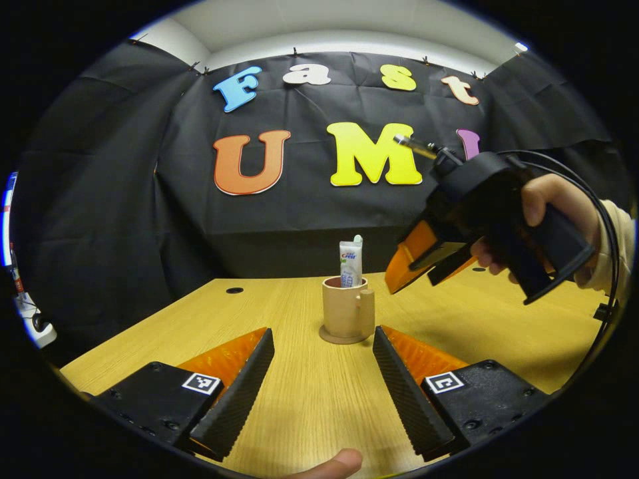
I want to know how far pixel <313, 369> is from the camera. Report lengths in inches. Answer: 8.8 in
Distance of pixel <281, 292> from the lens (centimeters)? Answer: 54.1 cm
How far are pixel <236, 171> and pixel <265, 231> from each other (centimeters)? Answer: 26.2 cm
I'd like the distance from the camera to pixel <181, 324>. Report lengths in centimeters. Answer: 31.8 cm
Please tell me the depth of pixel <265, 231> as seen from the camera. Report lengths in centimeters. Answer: 67.0 cm
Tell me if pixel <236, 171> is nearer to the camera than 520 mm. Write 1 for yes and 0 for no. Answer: 0
